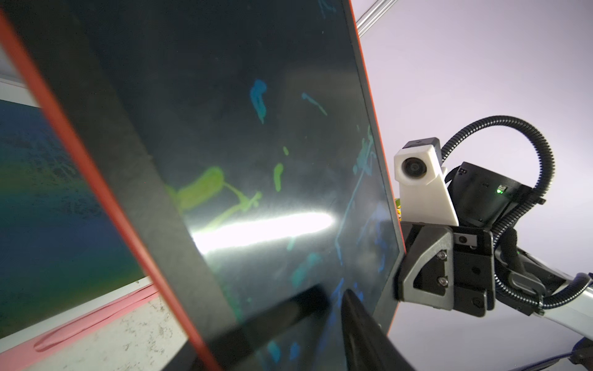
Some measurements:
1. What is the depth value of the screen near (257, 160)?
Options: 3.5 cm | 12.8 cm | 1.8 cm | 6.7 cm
6.7 cm
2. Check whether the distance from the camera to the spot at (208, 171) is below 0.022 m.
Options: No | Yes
No
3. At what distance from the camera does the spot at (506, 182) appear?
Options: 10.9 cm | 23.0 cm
23.0 cm
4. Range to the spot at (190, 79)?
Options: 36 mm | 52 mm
52 mm
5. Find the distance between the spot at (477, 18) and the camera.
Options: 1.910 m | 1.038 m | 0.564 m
0.564 m
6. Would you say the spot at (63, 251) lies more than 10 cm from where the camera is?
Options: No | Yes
Yes
